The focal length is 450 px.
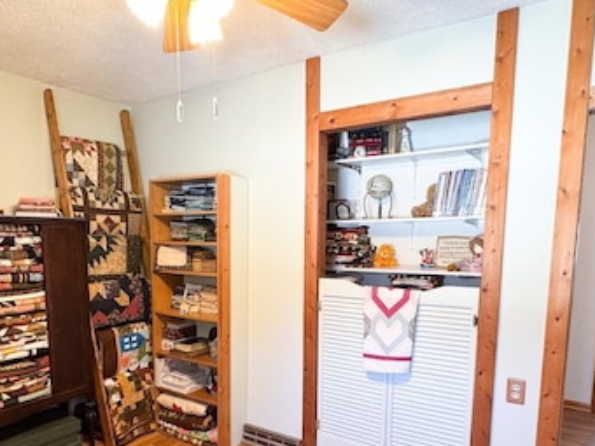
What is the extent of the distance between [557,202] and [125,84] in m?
2.69

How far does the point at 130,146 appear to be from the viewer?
3553mm

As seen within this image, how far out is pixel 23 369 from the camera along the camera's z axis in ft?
7.87

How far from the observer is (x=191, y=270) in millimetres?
3107

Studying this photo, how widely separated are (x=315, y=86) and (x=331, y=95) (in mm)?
116

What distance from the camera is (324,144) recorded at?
9.23 ft

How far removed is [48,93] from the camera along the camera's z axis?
3101 mm

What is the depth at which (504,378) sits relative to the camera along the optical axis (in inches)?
85.4

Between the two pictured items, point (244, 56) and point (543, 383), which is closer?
point (543, 383)

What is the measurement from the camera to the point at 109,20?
228cm

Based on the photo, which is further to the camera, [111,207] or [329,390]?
[111,207]

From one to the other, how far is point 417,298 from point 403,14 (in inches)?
53.6

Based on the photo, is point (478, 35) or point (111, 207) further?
point (111, 207)

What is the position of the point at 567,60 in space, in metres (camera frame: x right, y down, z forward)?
(1.16, -0.67, 2.17)

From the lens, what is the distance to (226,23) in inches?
91.8

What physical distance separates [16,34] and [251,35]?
1189mm

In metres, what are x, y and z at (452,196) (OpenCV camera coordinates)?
(0.83, -0.11, 2.57)

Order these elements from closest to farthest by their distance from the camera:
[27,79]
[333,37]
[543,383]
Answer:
1. [543,383]
2. [333,37]
3. [27,79]

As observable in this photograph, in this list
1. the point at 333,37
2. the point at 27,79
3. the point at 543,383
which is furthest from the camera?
the point at 27,79

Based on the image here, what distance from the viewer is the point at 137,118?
144 inches

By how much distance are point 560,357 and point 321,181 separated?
155cm

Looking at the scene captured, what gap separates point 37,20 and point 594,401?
455 cm

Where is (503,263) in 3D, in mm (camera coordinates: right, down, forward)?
(985, 220, 2229)
